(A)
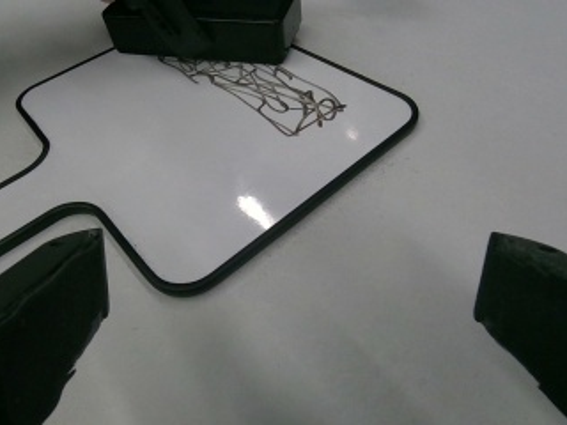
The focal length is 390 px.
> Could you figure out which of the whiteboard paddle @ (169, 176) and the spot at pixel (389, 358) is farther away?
whiteboard paddle @ (169, 176)
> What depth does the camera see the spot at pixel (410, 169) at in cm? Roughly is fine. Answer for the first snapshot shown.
19
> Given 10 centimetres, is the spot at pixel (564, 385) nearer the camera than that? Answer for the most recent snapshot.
yes
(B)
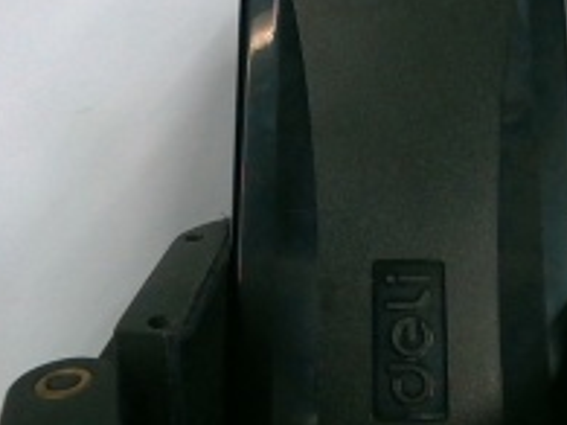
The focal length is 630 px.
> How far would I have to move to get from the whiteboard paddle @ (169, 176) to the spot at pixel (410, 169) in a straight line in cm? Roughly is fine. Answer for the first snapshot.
12
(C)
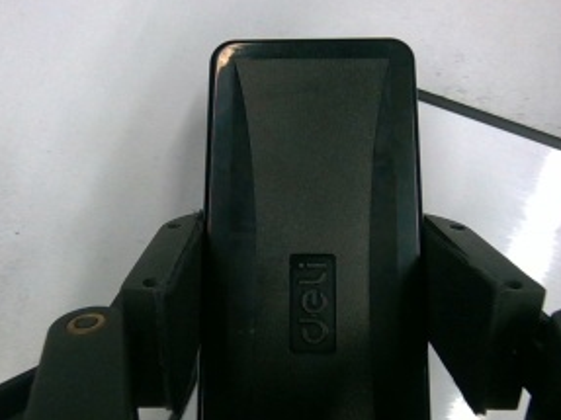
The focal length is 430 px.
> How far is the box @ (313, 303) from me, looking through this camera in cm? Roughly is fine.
8
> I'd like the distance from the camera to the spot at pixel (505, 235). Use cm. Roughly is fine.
12
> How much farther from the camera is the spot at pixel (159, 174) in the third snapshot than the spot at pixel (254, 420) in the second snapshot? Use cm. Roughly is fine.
7
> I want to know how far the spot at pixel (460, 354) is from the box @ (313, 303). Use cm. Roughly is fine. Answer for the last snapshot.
3
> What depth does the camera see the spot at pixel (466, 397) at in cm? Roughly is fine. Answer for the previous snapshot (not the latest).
7
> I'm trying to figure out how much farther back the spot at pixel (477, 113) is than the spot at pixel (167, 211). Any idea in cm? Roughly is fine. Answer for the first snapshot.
3
